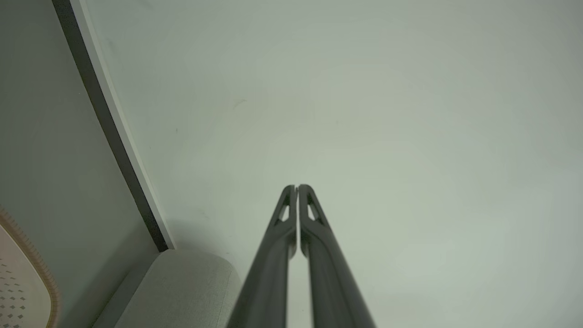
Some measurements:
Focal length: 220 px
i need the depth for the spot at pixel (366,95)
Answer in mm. 531
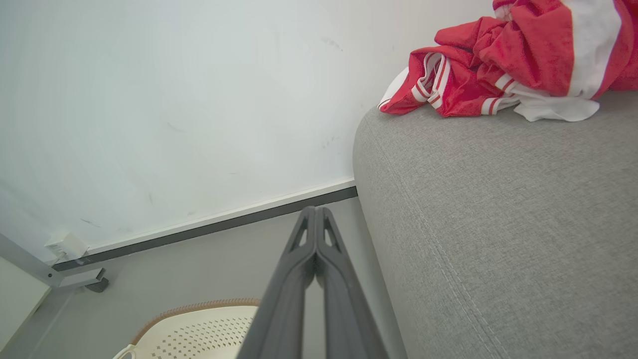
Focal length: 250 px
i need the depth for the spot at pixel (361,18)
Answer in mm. 480
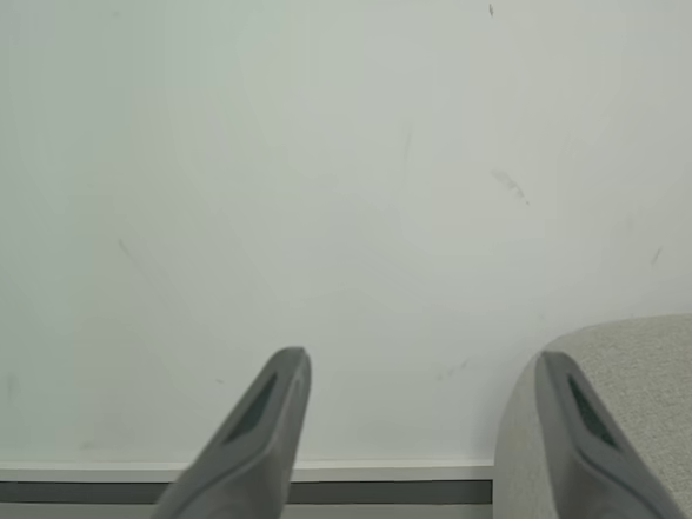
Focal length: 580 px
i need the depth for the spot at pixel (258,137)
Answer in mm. 620
